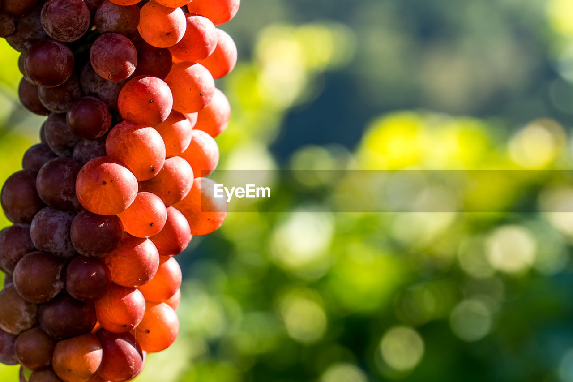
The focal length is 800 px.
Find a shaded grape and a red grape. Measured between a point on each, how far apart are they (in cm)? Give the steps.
Shaded grape: at (66, 318), depth ≈ 22.7 cm
Red grape: at (105, 186), depth ≈ 21.6 cm
Offset across the image ≈ 3.9 cm
Depth offset = 22.7 − 21.6 = 1.1 cm
Total distance = √(offset across the image² + depth offset²) = √(3.9² + 1.1²) = 4.1 cm
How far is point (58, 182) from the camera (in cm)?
22.7
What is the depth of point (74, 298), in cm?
23.0
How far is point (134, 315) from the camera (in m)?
0.23
